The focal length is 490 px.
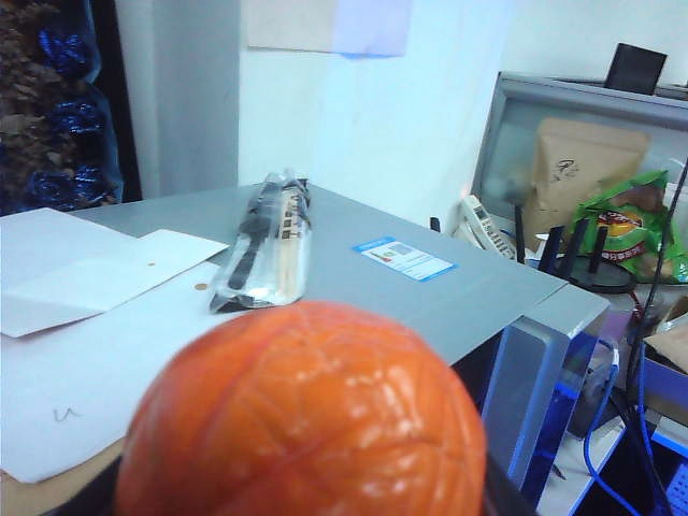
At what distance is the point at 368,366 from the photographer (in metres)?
0.076

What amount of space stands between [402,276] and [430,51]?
1.883 ft

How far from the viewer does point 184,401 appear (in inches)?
2.94

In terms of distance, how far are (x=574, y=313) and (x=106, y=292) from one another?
0.884 feet

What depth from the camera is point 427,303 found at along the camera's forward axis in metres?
0.289

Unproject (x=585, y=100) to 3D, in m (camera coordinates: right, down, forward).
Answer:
(0.480, -0.329, 1.016)

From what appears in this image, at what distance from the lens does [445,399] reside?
0.266ft

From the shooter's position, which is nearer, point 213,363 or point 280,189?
point 213,363

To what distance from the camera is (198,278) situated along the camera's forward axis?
275mm

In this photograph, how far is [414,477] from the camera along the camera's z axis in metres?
0.069

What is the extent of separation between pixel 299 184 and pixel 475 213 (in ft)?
2.173

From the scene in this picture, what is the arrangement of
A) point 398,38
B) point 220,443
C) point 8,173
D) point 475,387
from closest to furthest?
point 220,443 < point 475,387 < point 8,173 < point 398,38

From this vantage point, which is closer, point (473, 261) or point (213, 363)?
point (213, 363)

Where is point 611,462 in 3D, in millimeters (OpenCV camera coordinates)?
(340, 269, 647)

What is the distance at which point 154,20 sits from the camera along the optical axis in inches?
24.71

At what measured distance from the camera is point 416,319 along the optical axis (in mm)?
270

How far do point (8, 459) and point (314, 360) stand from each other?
137mm
